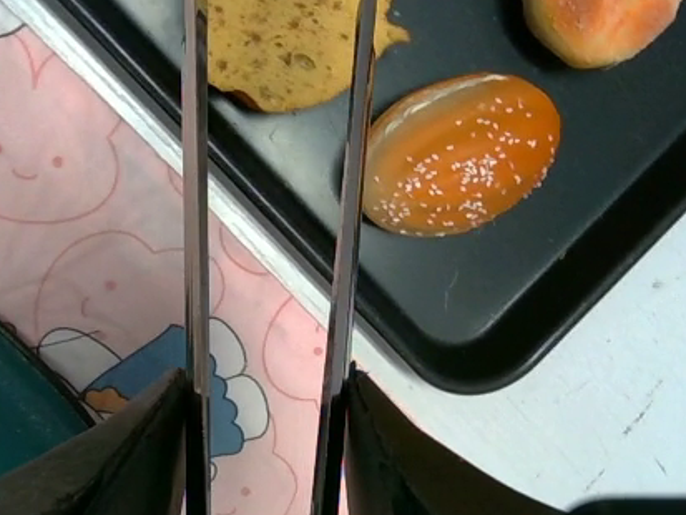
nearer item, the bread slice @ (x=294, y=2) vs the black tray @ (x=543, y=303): the bread slice
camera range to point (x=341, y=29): 9 in
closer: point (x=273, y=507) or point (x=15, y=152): point (x=15, y=152)
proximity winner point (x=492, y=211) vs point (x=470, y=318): point (x=492, y=211)
